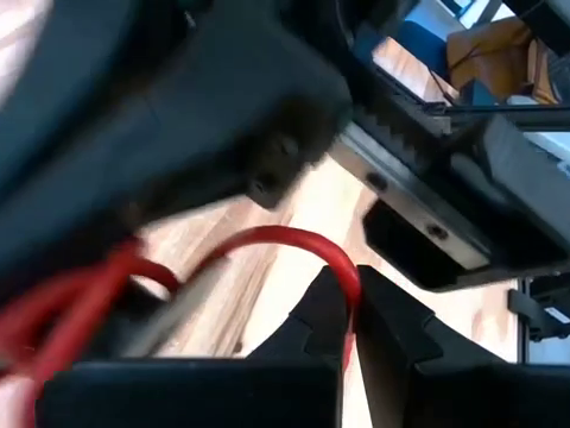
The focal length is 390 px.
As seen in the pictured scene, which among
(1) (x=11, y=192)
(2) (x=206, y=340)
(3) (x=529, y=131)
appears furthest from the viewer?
(3) (x=529, y=131)

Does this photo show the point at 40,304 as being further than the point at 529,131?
No

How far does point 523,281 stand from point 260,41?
1.582ft

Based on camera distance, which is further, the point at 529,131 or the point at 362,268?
the point at 529,131

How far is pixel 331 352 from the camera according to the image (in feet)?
0.20

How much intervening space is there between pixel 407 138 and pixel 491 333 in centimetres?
36.8

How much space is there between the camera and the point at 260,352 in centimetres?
6.0

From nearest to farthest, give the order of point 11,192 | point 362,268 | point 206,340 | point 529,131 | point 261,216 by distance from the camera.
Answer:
1. point 11,192
2. point 362,268
3. point 206,340
4. point 261,216
5. point 529,131

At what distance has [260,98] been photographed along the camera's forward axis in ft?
0.23

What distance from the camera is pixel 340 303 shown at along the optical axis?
0.08 meters

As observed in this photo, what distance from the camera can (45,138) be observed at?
0.231ft

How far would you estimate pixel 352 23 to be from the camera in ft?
0.28

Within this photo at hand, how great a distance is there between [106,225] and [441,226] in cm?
7.6

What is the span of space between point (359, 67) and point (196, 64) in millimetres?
36

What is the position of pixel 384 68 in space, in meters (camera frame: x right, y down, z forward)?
(0.127, -0.186, 0.486)

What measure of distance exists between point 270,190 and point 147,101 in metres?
0.04

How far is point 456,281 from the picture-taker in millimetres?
108

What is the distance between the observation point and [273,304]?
29.2cm

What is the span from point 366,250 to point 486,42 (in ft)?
3.31

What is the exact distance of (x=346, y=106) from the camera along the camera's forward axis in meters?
0.07

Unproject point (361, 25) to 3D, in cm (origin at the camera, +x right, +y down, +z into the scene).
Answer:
(1.7, -4.2, 8.6)

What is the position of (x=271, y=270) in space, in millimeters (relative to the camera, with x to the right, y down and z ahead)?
(-10, 44, 303)

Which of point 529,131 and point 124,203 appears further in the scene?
point 529,131
